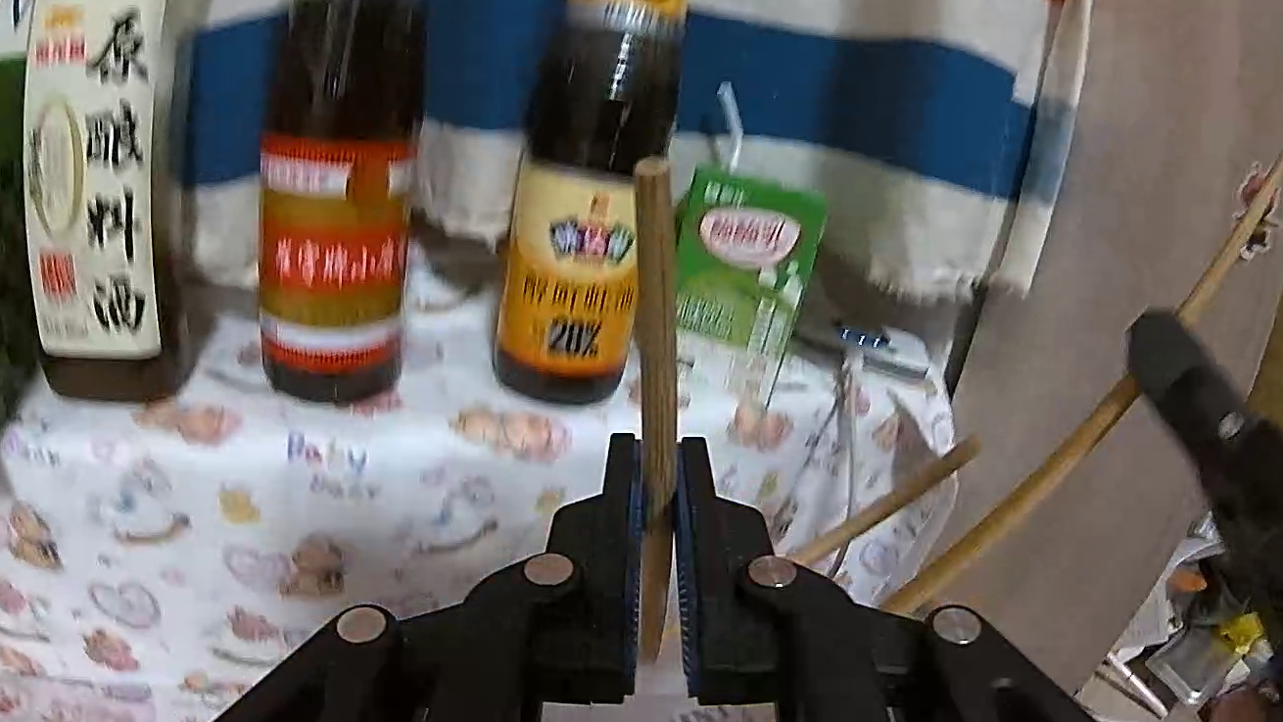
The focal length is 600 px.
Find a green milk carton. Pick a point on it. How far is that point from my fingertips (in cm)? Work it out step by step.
Where the fingertips would meet: at (647, 454), depth: about 13.1 cm
Green milk carton: at (747, 233), depth: about 27.3 cm
Ahead = object depth - fingertip depth = 27.3 - 13.1 = 14.2 cm
Right of the fingertips: about 4.6 cm
Down from the fingertips: about -6.4 cm
Total distance = sqrt(ahead^2 + right^2 + down^2) = sqrt(14.2^2 + 4.6^2 + (-6.4)^2) = 16.2 cm
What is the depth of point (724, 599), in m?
0.08
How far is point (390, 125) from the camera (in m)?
0.19
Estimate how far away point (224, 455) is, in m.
0.17
